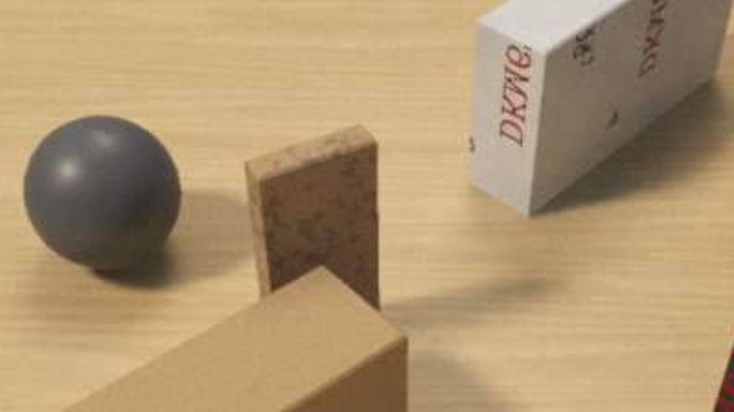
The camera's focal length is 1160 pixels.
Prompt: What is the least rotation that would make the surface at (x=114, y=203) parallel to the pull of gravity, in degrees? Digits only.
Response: 29

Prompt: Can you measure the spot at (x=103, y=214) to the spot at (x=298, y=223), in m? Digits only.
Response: 0.060

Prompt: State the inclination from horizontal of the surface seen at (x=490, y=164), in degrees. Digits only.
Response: 90

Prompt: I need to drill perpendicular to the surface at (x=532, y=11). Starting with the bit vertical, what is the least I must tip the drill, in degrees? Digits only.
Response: 0

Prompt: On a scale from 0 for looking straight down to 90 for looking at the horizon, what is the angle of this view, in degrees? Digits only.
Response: 50

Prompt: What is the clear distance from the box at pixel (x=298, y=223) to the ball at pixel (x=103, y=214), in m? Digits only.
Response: 0.039

